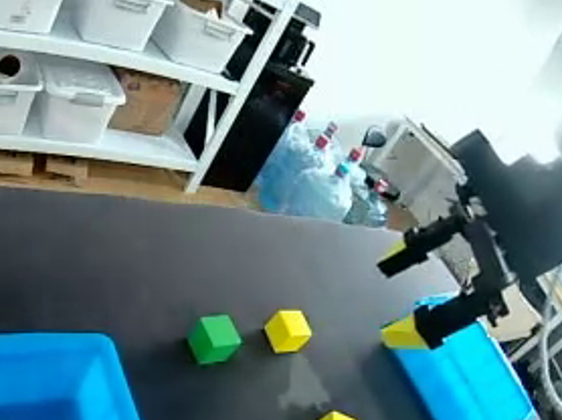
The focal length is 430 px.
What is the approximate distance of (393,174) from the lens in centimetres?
364.9

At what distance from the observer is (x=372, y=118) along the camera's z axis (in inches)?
123.99

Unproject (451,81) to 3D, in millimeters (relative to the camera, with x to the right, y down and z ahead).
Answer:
(1471, -1091, 3270)

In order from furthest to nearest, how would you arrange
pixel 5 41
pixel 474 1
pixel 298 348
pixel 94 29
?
1. pixel 474 1
2. pixel 94 29
3. pixel 5 41
4. pixel 298 348

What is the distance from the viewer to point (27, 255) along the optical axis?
0.316 metres

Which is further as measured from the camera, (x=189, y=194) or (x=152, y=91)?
(x=189, y=194)

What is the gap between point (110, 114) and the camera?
1457mm

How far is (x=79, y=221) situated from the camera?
38.5 cm

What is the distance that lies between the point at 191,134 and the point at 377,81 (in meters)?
1.604

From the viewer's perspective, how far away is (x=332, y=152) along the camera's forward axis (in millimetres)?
2120

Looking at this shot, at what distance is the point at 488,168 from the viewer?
287 millimetres

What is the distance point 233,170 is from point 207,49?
67.3 centimetres

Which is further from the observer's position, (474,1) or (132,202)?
(474,1)

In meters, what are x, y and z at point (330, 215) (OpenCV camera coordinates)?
(0.218, 0.018, 1.862)

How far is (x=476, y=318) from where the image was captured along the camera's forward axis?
276 millimetres

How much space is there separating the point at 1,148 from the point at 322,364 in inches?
54.87

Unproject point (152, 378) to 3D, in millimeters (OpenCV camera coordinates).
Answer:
(-97, 131, 300)

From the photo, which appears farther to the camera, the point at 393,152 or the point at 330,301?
the point at 393,152

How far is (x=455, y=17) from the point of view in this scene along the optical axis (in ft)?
9.448

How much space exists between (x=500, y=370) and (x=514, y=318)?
1515 mm

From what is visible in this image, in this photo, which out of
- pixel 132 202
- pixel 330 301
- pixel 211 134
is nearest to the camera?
pixel 132 202

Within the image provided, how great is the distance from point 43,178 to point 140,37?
2.183 ft

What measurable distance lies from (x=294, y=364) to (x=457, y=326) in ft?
0.602
